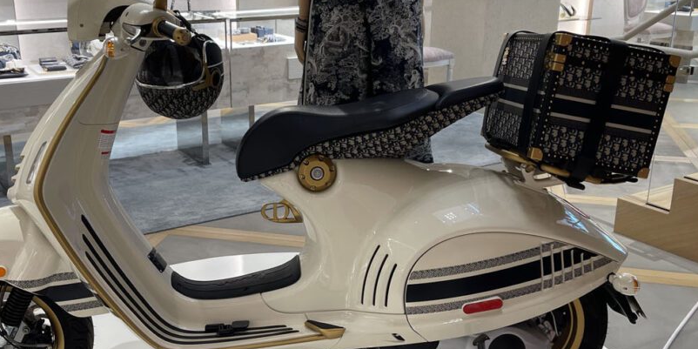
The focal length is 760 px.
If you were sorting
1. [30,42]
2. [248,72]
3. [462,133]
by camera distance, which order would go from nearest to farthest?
[30,42] < [248,72] < [462,133]

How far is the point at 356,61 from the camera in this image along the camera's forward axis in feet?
7.27

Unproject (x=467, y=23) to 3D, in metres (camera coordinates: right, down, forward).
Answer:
(0.86, -1.10, 5.56)

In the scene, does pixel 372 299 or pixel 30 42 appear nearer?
pixel 372 299

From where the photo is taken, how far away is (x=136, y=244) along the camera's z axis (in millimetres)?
1707

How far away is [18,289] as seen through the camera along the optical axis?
5.28 ft

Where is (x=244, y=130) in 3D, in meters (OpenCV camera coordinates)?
(-0.64, -0.27, 4.61)

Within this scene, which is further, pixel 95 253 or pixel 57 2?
pixel 57 2

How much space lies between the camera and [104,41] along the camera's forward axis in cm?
155

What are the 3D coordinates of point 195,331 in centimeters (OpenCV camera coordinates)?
(-34, 35, 168)

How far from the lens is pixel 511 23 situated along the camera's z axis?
5534 millimetres

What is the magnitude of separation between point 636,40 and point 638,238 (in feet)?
2.79

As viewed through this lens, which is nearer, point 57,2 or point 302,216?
point 302,216

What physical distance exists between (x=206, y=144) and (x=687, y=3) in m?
2.51

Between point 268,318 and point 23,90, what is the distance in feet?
7.50

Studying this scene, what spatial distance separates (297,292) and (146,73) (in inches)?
22.7

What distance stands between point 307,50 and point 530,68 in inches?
32.5

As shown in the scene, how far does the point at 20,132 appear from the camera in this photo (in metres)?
3.51

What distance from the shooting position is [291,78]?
167 inches

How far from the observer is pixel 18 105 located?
343 cm

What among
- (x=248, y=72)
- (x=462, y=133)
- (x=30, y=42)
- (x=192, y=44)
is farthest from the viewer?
(x=462, y=133)

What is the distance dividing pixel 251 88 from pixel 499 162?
1.44 metres

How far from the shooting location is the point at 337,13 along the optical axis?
2178 mm
